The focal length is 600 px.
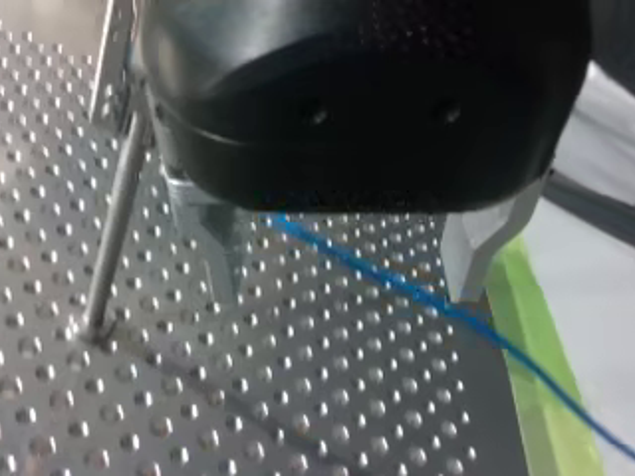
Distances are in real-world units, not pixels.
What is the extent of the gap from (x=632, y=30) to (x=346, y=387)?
3.005 feet

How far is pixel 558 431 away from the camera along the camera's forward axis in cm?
33.5

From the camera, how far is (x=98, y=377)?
248mm

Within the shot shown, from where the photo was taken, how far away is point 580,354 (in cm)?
39.6

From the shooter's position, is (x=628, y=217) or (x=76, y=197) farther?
(x=628, y=217)

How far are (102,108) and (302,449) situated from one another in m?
0.164

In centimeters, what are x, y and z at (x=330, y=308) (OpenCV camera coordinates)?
(0.7, 3.9, 33.2)

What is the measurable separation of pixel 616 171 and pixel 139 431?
61.2 cm

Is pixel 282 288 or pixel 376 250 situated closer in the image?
pixel 282 288

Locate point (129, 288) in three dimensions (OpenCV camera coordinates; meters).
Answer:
(-0.090, 0.024, 0.288)

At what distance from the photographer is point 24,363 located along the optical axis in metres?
0.239

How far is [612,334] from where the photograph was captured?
428mm

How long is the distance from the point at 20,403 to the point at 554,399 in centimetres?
28.3

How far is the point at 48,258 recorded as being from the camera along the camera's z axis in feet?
0.932

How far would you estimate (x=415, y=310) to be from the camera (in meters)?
0.360

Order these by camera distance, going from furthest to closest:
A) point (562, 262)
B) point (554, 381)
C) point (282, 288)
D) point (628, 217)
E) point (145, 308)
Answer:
point (628, 217)
point (562, 262)
point (554, 381)
point (282, 288)
point (145, 308)

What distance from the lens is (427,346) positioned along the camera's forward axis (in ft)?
1.125
